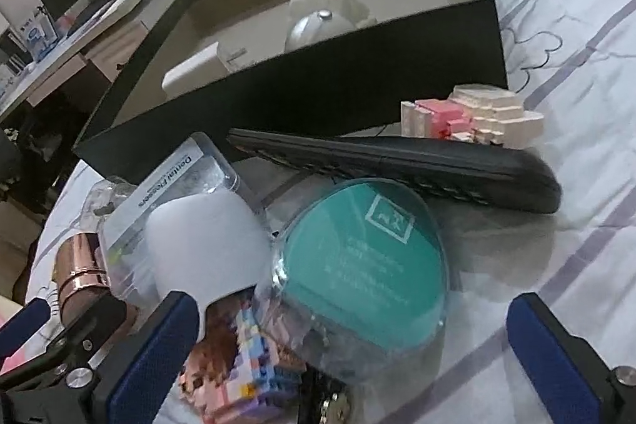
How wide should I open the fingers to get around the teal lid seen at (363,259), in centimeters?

5.2

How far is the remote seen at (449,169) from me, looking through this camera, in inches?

4.8

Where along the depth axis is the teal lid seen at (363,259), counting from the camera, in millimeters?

110

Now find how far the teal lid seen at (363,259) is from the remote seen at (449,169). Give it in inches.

1.6

